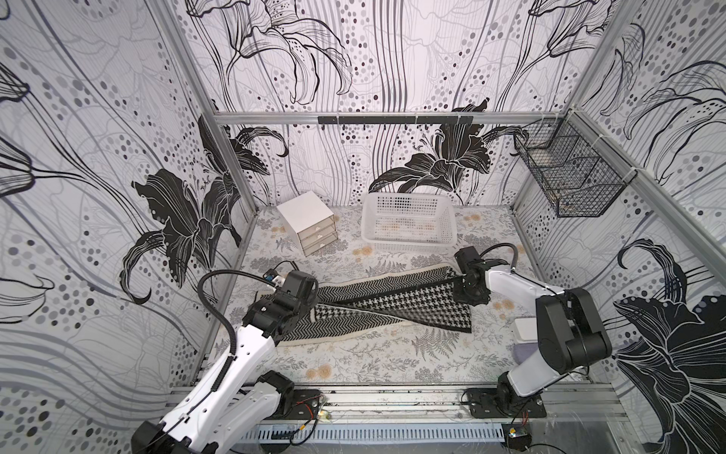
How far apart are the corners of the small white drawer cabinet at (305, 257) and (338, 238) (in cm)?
14.9
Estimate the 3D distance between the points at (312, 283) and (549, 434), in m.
0.714
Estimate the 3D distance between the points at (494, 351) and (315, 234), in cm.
70.6
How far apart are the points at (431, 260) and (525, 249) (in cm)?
39.8
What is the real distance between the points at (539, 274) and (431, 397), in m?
0.620
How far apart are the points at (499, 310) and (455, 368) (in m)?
0.254
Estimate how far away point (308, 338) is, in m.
0.866
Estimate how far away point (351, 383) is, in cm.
79.9
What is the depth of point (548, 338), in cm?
48.1
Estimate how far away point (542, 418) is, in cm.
72.5
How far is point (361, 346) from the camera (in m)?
0.854
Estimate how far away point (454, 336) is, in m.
0.873
